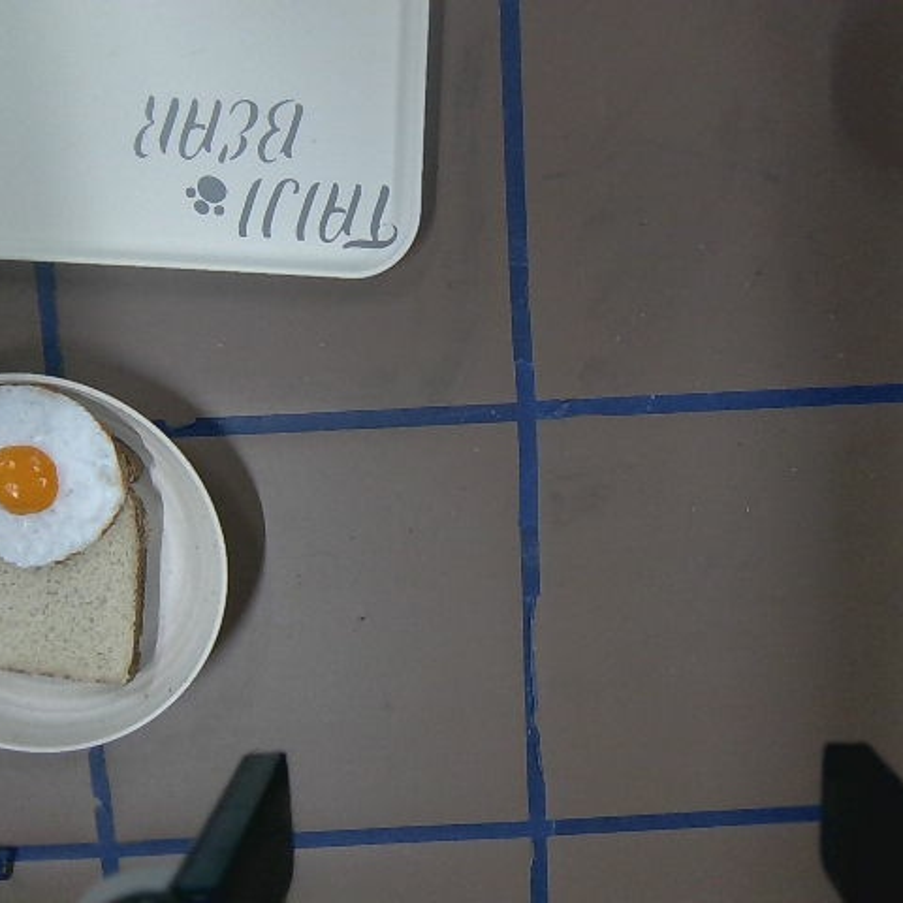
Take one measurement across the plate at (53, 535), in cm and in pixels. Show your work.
True size ≈ 19.7 cm
Endpoints: (53, 379), (53, 751)
Apparent size = 751 − 379 = 372 px
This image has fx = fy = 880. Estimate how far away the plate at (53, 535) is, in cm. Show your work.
Distance from the camera = focal length × true size ÷ apparent size = 880 × 19.7 ÷ 372 = 46.6 cm
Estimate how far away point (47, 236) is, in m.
0.440
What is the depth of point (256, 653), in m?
0.477
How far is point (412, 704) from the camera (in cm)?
48.1
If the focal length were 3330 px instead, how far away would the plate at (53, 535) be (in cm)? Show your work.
Distance from the camera = focal length × true size ÷ apparent size = 3330 × 19.7 ÷ 372 = 176.3 cm
